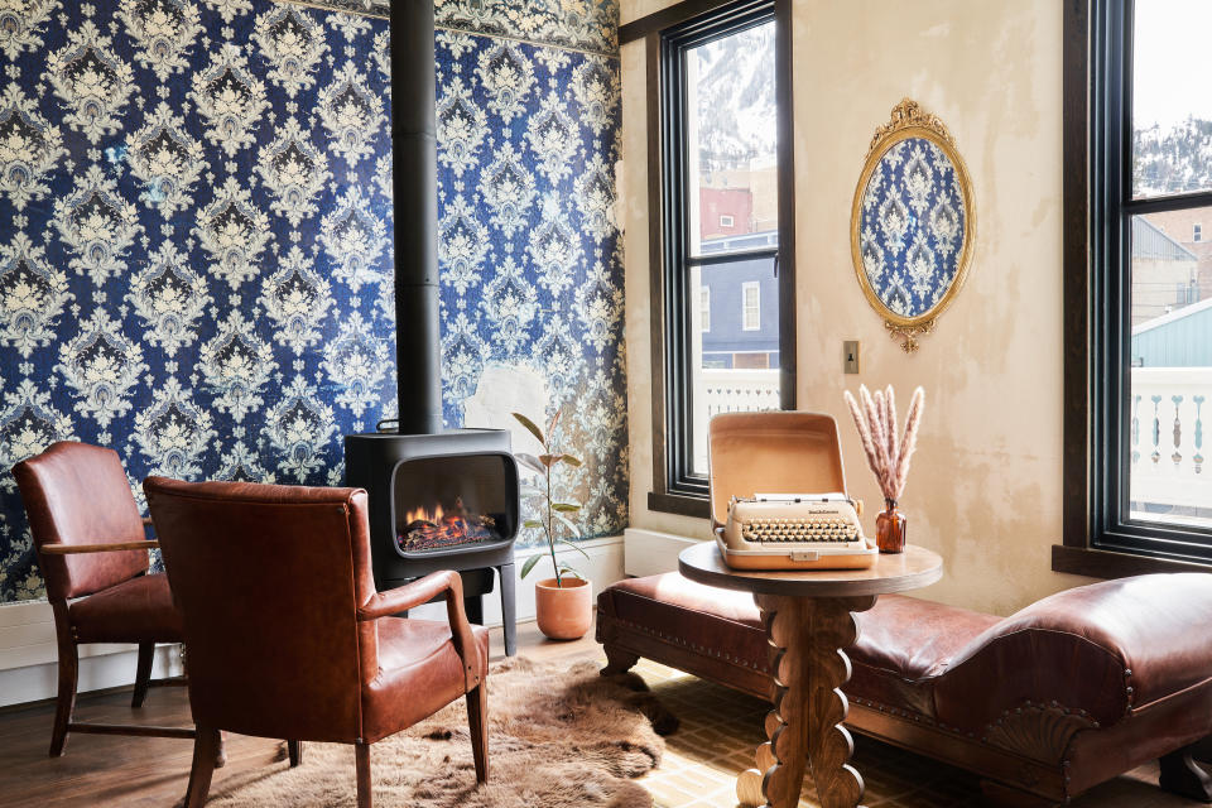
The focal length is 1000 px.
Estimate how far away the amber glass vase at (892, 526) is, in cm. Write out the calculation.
Edge pixels: (890, 499), (890, 553)
Physical size ≈ 14.7 cm
Apparent size = 553 - 499 = 54 px
Depth = focal length × physical size / apparent size = 1000 × 14.7 / 54 = 272.2 cm
